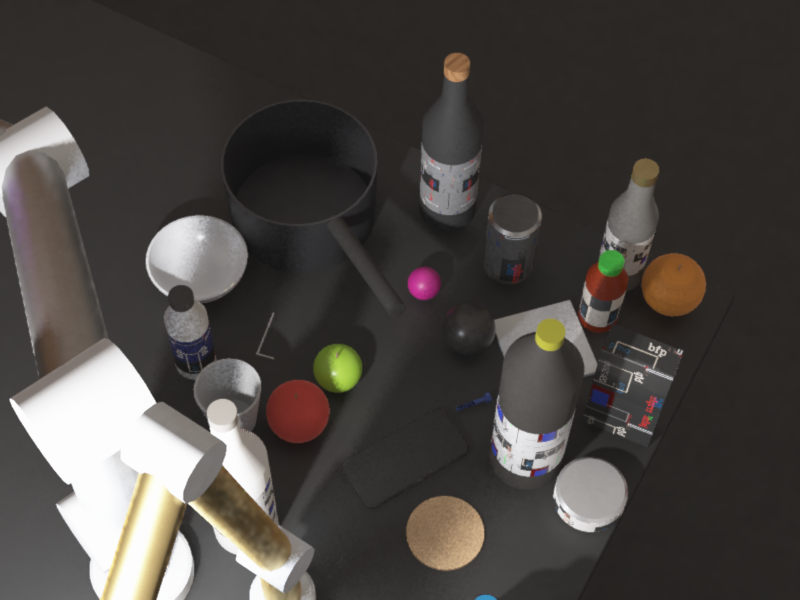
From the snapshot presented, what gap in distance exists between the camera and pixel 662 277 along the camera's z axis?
180.7 cm

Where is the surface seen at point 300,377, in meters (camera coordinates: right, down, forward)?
(-0.125, 0.097, 1.807)

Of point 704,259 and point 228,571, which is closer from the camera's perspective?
point 228,571

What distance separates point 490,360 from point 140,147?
578mm

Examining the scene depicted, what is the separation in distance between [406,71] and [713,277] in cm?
83.8

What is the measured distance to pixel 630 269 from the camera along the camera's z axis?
1.829 m

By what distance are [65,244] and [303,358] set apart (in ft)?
1.616

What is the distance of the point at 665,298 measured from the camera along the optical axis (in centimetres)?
180.7

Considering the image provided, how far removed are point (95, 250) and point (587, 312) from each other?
650mm

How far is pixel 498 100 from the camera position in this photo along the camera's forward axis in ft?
10.563

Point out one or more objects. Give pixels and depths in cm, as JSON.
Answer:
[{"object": "can", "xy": [590, 494], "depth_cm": 169.2}, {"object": "coaster", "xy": [445, 533], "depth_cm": 169.8}]

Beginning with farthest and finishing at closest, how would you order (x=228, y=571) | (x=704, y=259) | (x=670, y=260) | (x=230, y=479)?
(x=704, y=259) > (x=670, y=260) > (x=228, y=571) > (x=230, y=479)

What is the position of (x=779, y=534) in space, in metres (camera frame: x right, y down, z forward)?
(0.712, 0.440, 2.698)

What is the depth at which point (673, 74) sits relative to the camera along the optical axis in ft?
10.706

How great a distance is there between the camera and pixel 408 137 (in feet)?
10.381

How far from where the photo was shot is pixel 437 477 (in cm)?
173.9

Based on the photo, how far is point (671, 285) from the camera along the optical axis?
1801 mm

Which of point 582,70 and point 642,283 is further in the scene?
point 582,70
